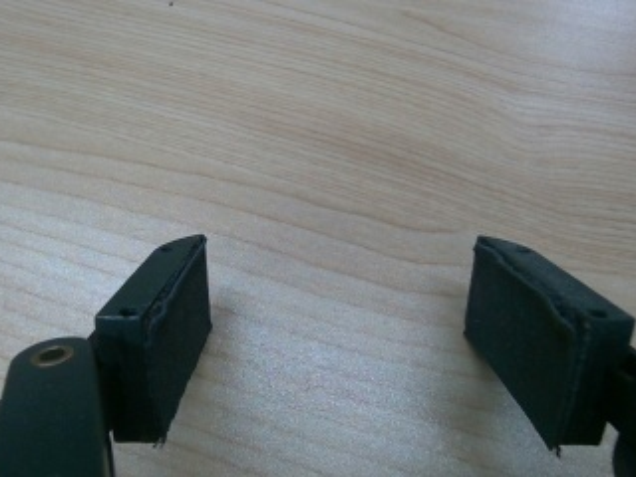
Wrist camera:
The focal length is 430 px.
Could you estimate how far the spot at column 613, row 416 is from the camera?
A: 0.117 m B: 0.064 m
B
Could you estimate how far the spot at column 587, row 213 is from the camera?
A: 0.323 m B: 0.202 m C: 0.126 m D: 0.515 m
C
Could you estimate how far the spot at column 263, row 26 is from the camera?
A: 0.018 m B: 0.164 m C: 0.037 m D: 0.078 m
B
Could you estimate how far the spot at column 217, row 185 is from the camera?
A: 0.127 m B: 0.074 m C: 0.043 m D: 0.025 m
A
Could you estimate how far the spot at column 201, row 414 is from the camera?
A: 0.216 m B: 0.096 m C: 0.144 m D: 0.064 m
B
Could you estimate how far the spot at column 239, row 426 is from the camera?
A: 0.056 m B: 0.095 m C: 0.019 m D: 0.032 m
B
